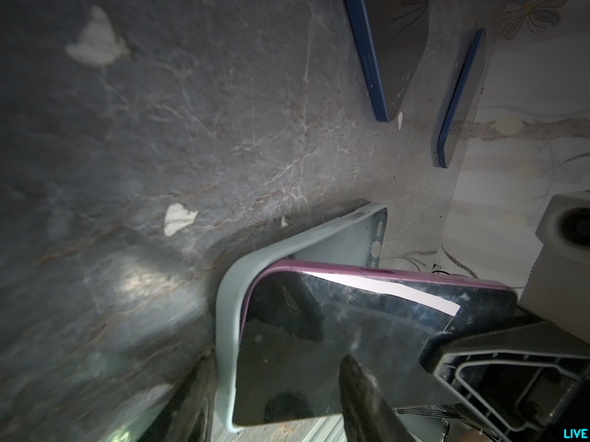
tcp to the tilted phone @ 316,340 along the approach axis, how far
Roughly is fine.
Roughly 8 mm ahead of the tips.
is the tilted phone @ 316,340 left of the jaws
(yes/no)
no
